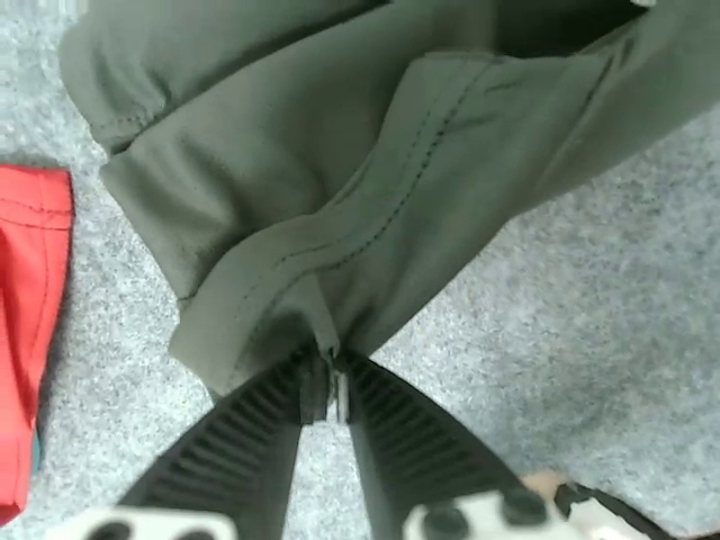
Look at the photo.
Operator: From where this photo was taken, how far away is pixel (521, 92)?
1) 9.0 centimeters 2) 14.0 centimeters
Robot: 2)
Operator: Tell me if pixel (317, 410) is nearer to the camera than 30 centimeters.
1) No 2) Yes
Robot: 2)
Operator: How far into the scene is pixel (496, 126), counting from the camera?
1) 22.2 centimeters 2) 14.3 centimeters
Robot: 2)
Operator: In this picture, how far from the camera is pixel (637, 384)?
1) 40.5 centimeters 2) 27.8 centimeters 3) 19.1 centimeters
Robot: 3)
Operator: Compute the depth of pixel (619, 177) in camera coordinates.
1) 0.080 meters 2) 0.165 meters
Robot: 2)
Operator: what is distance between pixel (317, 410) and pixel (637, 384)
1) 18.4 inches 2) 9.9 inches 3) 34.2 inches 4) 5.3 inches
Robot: 4)
